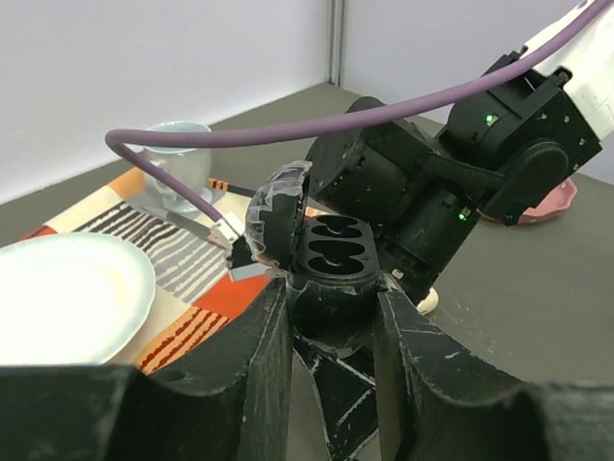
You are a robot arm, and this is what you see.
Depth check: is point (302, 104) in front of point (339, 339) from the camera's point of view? no
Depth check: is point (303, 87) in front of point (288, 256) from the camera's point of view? no
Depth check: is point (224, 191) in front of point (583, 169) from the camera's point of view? yes
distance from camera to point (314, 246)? 13.6 cm
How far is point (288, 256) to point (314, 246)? 1.5 cm
